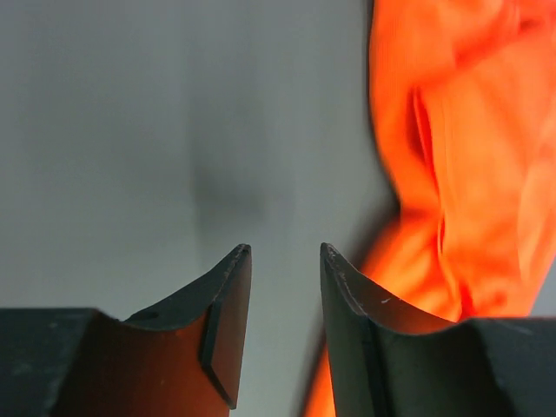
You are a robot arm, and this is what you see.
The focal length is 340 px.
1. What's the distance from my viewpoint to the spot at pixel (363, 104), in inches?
7.1 in
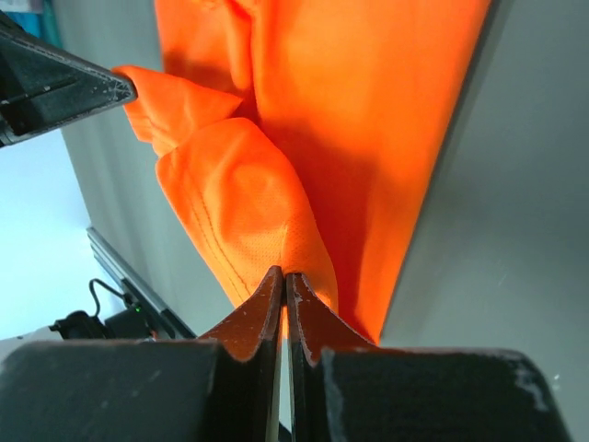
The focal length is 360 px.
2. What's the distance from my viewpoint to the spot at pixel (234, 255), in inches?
7.0 in
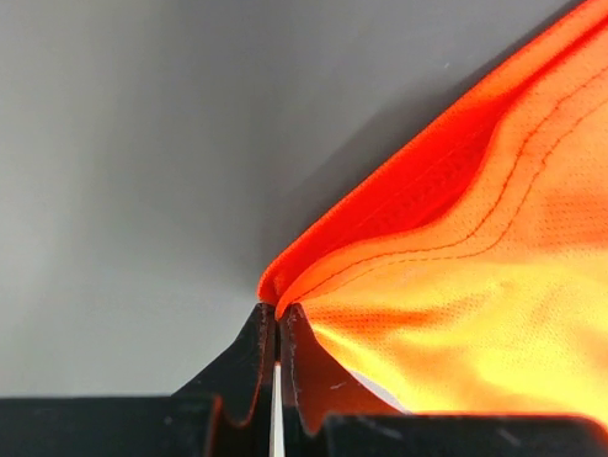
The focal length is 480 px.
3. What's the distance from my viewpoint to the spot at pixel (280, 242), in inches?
5.7 in
